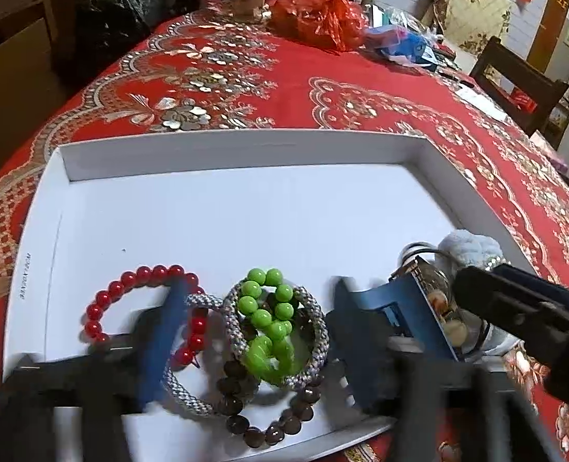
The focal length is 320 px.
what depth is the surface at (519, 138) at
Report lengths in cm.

About 53.8 cm from the camera.

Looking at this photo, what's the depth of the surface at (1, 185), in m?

Approximately 0.184 m.

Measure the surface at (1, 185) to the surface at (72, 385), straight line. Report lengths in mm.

Straight line: 229 mm.

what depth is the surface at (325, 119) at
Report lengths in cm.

About 34.6 cm.

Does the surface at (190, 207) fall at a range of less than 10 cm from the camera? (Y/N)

N.

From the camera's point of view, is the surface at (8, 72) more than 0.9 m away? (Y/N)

N.

